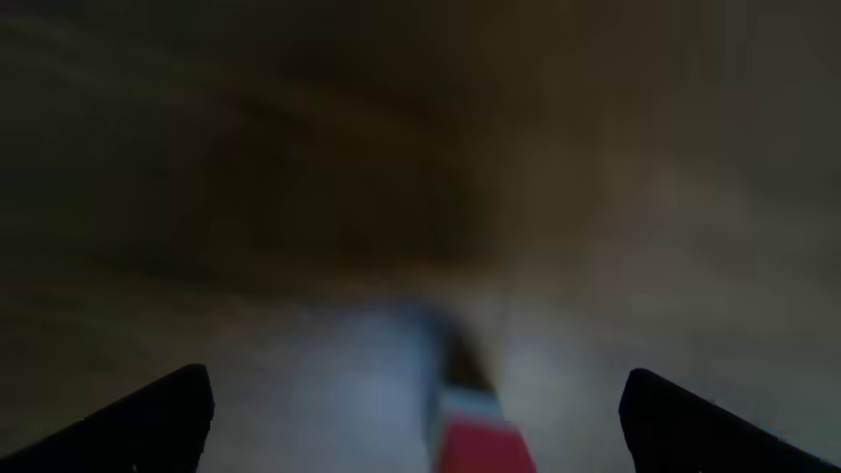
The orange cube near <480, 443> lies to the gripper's right.
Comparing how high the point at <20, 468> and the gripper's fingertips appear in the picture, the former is lower.
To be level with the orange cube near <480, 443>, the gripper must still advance 1.6 cm.
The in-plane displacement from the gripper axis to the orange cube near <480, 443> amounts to 1.9 cm right and 3.6 cm down.
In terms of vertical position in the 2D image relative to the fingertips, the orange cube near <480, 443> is further down.
